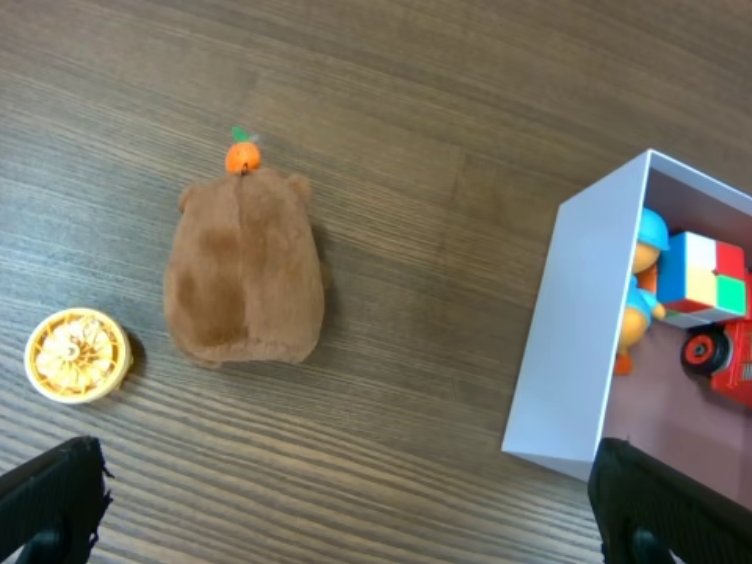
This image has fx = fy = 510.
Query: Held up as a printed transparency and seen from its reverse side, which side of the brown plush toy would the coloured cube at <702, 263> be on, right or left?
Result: Left.
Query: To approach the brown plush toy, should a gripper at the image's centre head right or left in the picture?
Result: Left.
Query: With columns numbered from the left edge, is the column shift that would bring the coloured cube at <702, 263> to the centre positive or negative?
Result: Negative.
